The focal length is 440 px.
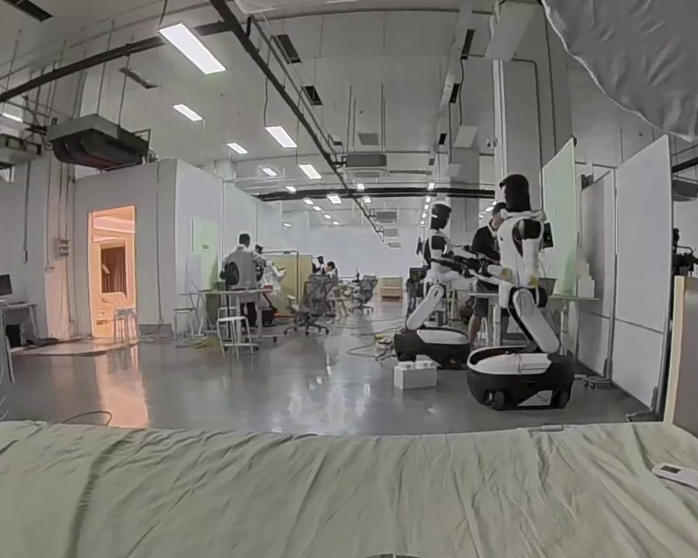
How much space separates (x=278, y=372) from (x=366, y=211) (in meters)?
3.880

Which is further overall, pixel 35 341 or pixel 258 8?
pixel 35 341

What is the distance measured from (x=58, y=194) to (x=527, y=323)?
766.9 cm

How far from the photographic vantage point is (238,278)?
20.927 feet

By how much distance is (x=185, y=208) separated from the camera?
723.9 centimetres

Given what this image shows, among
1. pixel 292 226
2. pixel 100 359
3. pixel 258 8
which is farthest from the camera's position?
pixel 292 226

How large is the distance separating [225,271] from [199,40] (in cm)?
324.3

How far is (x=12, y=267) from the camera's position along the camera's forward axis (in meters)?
6.350

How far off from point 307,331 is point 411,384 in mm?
3536

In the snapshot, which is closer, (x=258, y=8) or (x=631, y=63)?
(x=631, y=63)

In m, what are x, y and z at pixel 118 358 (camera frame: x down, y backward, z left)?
(0.911, -5.312, 3.050)

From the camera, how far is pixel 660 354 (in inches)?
86.75

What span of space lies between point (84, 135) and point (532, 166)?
6.593 m

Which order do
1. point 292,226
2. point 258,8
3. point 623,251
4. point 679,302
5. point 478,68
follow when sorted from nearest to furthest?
point 679,302 → point 623,251 → point 258,8 → point 478,68 → point 292,226

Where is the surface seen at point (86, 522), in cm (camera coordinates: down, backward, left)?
(35.6, -55.1, 43.2)

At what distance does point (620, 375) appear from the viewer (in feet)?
9.383

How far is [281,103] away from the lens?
7339 millimetres

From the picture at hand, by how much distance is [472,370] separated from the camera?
2.824m

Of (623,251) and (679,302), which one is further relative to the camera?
(623,251)

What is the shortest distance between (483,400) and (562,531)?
237.2cm

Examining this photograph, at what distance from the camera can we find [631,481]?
61.0 centimetres

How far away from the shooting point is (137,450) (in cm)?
87.5

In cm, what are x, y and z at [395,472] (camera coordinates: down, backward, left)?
(35.4, -75.6, -8.2)
